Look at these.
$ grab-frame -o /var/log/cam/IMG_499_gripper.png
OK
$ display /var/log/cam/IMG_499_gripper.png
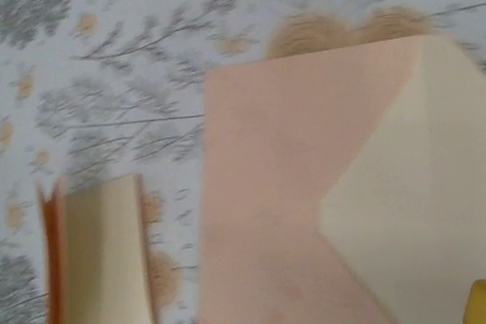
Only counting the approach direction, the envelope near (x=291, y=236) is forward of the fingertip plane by 11.7 cm.
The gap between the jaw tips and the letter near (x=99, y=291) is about 20.1 cm.
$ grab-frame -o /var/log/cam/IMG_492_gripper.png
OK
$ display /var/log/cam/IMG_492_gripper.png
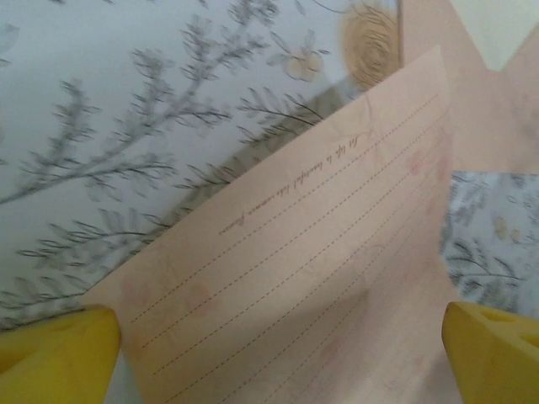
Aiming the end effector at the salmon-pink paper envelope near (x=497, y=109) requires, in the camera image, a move up.
